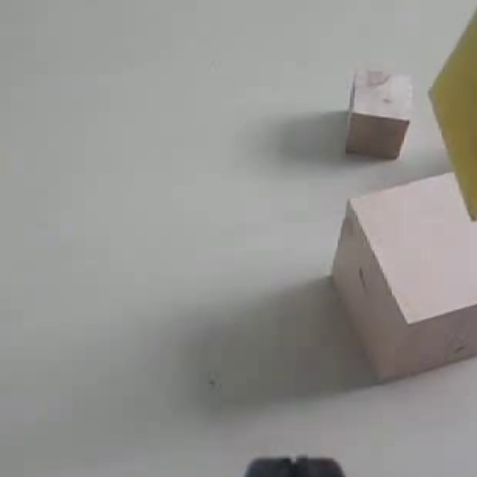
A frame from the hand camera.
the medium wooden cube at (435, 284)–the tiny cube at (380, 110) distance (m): 0.159
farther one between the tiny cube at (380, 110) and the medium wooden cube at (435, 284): tiny cube
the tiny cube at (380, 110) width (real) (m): 0.039
